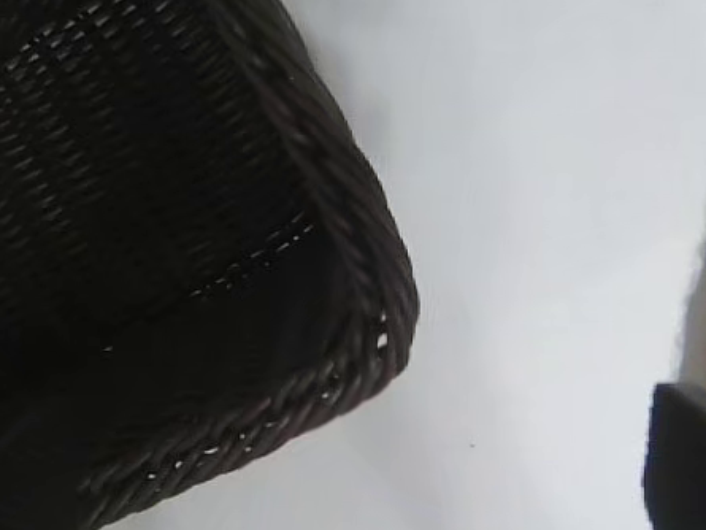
<question>I want to know how far the spot at pixel (146, 84) is from the camera. Report lengths in cm.</question>
<answer>Its depth is about 29.7 centimeters.</answer>
<question>Between the spot at pixel (559, 316) and the spot at pixel (348, 467), how far is it in cm?</question>
<answer>They're about 9.9 centimeters apart.</answer>
<question>Depth of the spot at pixel (465, 80) from the viewer in cm?</question>
<answer>Looks like 29.0 centimeters.</answer>
<question>distance camera the spot at pixel (559, 316)
Report lengths in cm.</question>
<answer>29.7 centimeters or so.</answer>
<question>what is distance of the spot at pixel (540, 42) to the camera
Report lengths in cm.</question>
<answer>Depth: 28.5 centimeters.</answer>
